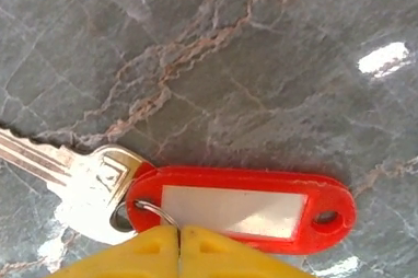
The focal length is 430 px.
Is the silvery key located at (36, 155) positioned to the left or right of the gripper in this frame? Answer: Left.
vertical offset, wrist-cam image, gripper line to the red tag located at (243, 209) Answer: Up 0.9 cm.
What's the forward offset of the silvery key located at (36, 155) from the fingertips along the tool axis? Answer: Roughly 0.9 cm.
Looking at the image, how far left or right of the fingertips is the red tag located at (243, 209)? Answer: Right 1.3 cm.
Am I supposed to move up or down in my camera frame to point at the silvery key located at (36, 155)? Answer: Up.
